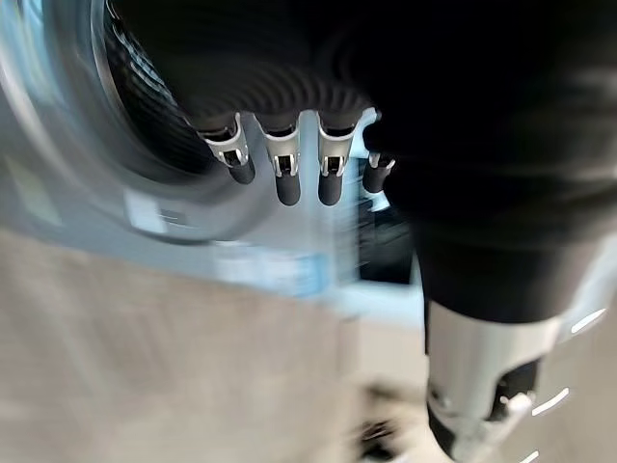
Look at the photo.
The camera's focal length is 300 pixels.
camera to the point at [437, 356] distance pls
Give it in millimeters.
83 mm.

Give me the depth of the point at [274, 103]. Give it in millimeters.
75 mm.

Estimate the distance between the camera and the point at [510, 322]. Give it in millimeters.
66 mm.

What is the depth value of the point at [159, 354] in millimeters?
910 mm.

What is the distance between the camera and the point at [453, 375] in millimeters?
81 mm.

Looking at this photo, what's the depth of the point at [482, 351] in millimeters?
73 mm.

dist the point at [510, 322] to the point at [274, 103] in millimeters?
75 mm.

